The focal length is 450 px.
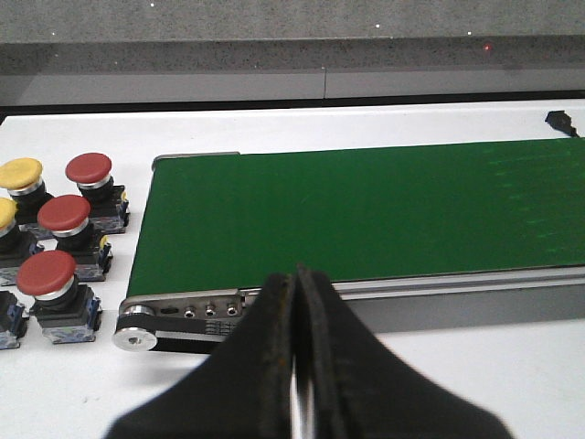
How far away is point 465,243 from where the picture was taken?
0.338 metres

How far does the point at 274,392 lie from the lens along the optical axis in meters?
0.064

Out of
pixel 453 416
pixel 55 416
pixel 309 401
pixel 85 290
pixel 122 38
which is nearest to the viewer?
pixel 453 416

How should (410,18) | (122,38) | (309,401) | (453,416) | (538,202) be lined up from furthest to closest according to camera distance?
(410,18)
(122,38)
(538,202)
(309,401)
(453,416)

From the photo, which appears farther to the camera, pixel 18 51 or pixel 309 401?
pixel 18 51

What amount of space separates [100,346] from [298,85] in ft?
1.249

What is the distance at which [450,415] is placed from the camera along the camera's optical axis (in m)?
0.058

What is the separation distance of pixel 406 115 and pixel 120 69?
36.4 cm

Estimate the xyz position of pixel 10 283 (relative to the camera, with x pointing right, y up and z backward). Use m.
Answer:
(-0.245, -0.073, -0.391)

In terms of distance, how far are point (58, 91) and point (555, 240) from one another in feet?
1.867

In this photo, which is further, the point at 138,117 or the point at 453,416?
the point at 138,117

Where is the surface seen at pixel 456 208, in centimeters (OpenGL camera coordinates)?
(13.3, -0.7, -36.5)

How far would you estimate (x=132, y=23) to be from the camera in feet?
1.829

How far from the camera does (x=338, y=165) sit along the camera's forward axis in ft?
1.328

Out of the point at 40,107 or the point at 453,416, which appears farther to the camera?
the point at 40,107

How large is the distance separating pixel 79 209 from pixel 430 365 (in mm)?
297

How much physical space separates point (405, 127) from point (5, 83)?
499 millimetres

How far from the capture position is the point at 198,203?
36.9 centimetres

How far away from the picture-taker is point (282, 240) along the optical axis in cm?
34.0

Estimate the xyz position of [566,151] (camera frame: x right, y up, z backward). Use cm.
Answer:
(25.3, 4.4, -41.9)

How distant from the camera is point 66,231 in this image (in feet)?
1.148

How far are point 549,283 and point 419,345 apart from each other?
106 millimetres

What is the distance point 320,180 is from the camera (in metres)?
0.390
